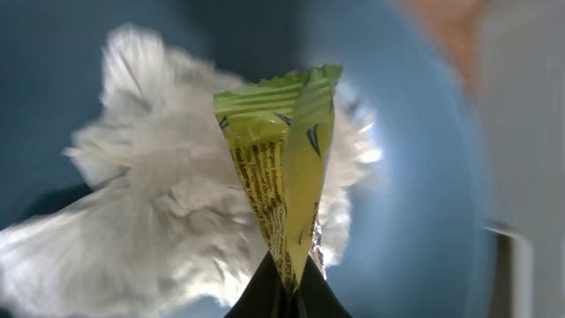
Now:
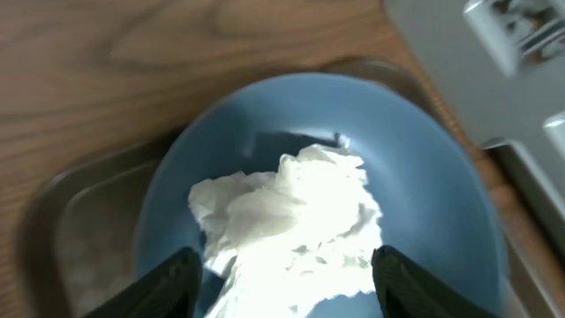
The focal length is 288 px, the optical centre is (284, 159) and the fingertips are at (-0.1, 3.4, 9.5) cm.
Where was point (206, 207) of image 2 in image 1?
[132, 77]
